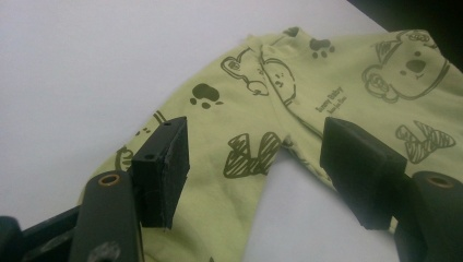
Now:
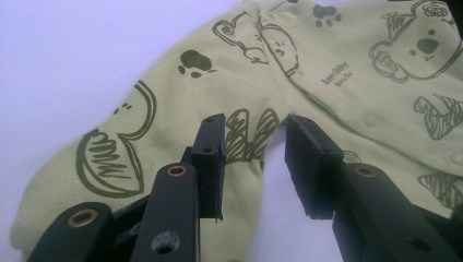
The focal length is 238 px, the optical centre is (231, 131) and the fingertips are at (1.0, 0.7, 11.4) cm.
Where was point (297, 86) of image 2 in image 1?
[294, 115]
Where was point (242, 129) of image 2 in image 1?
[243, 148]
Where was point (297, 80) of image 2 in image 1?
[294, 109]
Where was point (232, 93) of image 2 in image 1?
[235, 121]
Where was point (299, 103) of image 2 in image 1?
[295, 130]
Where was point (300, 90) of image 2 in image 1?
[297, 118]
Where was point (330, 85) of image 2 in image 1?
[323, 113]
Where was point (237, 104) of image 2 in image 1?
[240, 131]
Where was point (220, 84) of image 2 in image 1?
[225, 114]
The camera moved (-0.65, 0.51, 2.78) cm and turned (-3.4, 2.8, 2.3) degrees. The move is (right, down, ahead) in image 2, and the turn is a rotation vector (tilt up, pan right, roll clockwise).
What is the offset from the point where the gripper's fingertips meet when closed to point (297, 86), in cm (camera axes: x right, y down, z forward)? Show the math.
Match in image 1: (294, 115)
Lens distortion: small
With the camera's turn undone = (294, 115) rotated by (3.4, -2.8, -2.3) degrees = (281, 99)
Shift in x = 281 − 297 = -16 px
Pixels from centre = 281 − 231 = 50 px
Depth = (focal length × move right − pixels from centre × move ahead) ÷ shift = (238 × (-0.65) − 50 × 2.78) ÷ (-16) = (-154.7 − 139) ÷ (-16) = -293.7 ÷ (-16) = 18.4 cm
Right of the camera = (x − centre x) × depth ÷ focal length = (297 − 231) × 18.4 ÷ 238 = 5.1 cm
Down from the camera = (y − centre y) × depth ÷ focal length = (86 − 131) × 18.4 ÷ 238 = -3.5 cm
From the fingertips = (right, down, depth) − fingertips = (5.1, -3.5, 18.4) − (1.0, 0.7, 11.4) = (4.1, -4.2, 7.0) cm
Between the fingers? no
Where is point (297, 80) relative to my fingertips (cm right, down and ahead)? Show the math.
Match in image 1: (294, 109)
Lens distortion: small
With the camera's turn undone = (294, 109) rotated by (3.4, -2.8, -2.3) degrees = (281, 93)
Shift in x = 281 − 297 = -16 px
Pixels from centre = 281 − 231 = 50 px
Depth = (focal length × move right − pixels from centre × move ahead) ÷ shift = (238 × (-0.65) − 50 × 2.78) ÷ (-16) = (-154.7 − 139) ÷ (-16) = -293.7 ÷ (-16) = 18.4 cm
Right of the camera = (x − centre x) × depth ÷ focal length = (297 − 231) × 18.4 ÷ 238 = 5.1 cm
Down from the camera = (y − centre y) × depth ÷ focal length = (80 − 131) × 18.4 ÷ 238 = -3.9 cm
From the fingertips = (right, down, depth) − fingertips = (5.1, -3.9, 18.4) − (1.0, 0.7, 11.4) = (4.1, -4.6, 7.0) cm
Between the fingers? no
